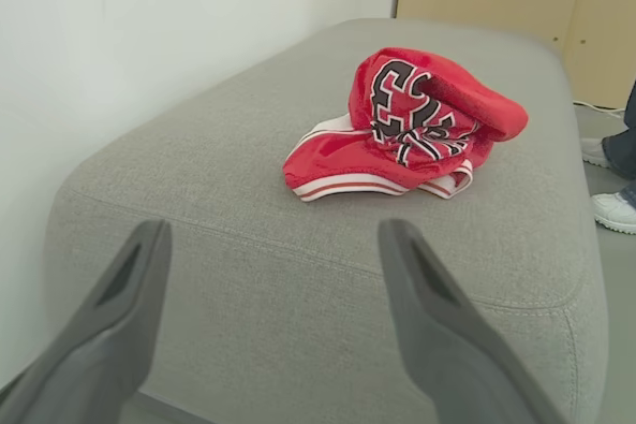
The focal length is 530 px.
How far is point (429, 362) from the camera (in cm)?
7.9
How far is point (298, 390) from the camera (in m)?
0.455
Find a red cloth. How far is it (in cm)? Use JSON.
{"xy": [426, 120], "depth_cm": 44.0}
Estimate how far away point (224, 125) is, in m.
0.608
